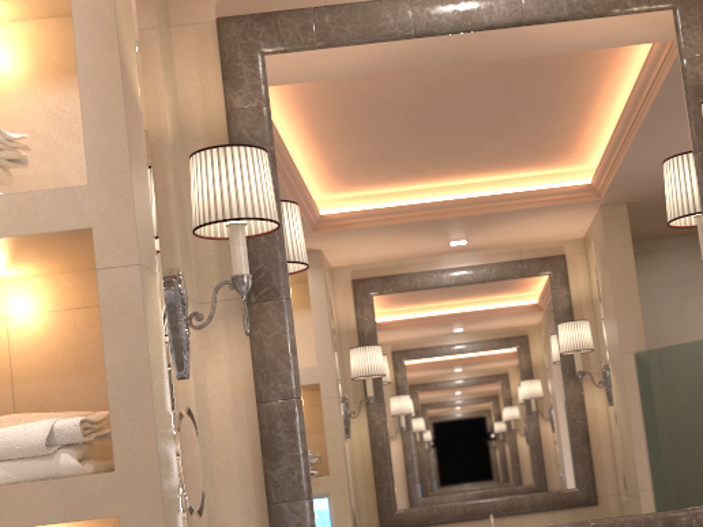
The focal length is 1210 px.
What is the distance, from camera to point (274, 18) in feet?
9.17

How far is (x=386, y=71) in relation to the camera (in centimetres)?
277

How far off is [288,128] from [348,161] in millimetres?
154

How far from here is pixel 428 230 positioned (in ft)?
8.85

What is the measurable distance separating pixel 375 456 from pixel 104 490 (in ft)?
2.16

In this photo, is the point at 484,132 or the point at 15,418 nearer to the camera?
the point at 15,418

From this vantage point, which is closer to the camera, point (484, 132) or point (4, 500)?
point (4, 500)

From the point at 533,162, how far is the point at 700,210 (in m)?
0.39

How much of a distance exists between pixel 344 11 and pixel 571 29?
0.51 metres

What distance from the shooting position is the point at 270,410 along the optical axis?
2637mm

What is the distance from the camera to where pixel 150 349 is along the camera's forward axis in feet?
7.32

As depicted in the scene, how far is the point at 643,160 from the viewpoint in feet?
8.80

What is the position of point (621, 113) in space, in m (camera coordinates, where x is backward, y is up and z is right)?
(-2.71, 0.34, 0.61)

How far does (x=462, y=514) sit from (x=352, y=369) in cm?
40

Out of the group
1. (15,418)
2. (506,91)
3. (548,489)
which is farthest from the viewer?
(506,91)

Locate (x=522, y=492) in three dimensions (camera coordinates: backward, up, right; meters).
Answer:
(-2.58, -0.50, 0.37)

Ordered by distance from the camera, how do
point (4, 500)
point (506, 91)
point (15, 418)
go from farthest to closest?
point (506, 91)
point (15, 418)
point (4, 500)

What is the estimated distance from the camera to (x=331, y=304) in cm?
269

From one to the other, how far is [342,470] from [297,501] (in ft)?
0.38

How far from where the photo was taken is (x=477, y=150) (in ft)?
8.92

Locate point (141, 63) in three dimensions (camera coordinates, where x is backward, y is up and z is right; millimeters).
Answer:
(-2465, 389, -408)

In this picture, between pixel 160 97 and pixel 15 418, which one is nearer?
pixel 15 418

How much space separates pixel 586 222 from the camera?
267cm
